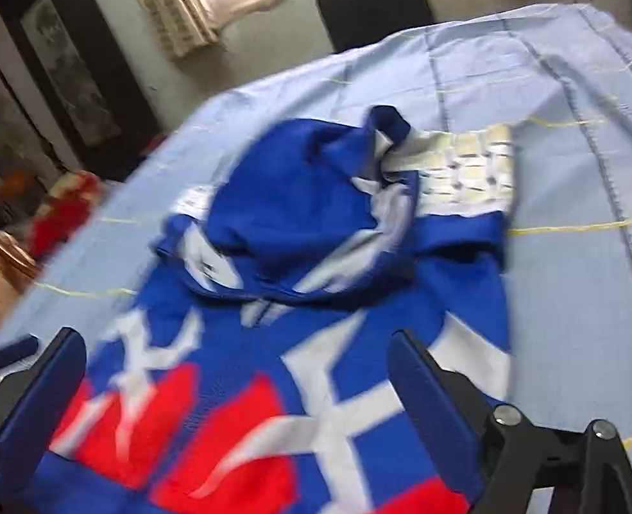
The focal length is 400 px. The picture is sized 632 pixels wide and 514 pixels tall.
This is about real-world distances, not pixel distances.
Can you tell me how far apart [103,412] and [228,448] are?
0.107 m

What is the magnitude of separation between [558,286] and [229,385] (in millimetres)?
219

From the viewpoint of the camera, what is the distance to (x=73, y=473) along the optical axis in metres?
0.190

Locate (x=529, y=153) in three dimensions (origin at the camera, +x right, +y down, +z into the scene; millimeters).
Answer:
(202, -89, 318)

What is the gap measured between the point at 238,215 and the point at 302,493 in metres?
0.253

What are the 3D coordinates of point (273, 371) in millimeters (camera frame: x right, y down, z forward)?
(-24, 71, 238)

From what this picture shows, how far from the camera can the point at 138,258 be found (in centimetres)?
44.7

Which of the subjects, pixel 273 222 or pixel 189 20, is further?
pixel 189 20

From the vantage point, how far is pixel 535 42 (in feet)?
1.621

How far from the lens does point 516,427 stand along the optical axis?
70 millimetres

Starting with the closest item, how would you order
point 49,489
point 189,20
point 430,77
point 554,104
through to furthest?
1. point 49,489
2. point 554,104
3. point 430,77
4. point 189,20

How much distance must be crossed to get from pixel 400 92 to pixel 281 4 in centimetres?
118.7

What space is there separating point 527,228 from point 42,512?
38.4 centimetres

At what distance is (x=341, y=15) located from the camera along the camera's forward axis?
1.328m

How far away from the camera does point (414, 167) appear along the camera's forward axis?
0.359 meters

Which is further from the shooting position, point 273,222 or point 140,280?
point 140,280

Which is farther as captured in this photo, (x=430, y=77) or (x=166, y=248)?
(x=430, y=77)

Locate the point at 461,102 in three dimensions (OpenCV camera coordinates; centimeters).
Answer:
(18.7, -18.3, 44.1)

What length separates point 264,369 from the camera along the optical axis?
24.1 cm

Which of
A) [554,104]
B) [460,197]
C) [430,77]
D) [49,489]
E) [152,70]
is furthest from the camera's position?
[152,70]

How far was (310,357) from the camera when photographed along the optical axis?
0.244 meters

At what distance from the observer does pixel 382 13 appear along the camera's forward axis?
50.41 inches

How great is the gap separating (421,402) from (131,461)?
0.621 feet
